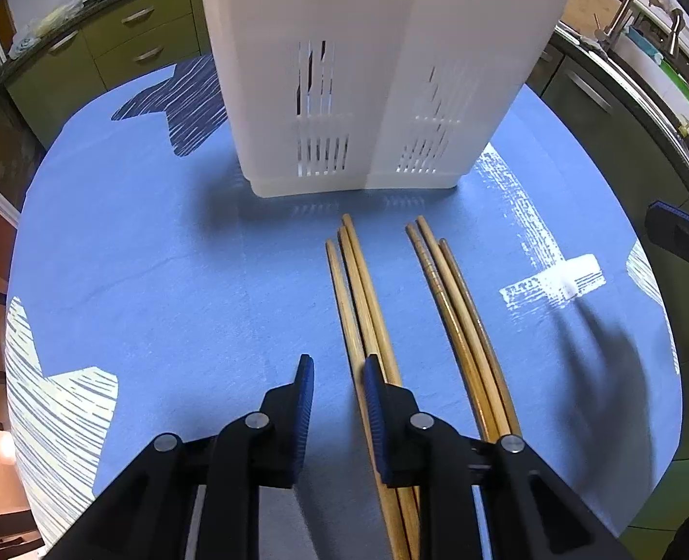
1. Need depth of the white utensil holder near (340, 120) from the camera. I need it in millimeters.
118 millimeters
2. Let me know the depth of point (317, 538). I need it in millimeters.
99 millimeters
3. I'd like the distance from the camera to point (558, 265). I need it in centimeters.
17.1 centimeters
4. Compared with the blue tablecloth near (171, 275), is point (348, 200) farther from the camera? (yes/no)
yes
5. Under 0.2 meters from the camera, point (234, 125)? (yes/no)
yes
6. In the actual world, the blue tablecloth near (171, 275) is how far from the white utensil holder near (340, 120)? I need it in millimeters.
117 millimeters
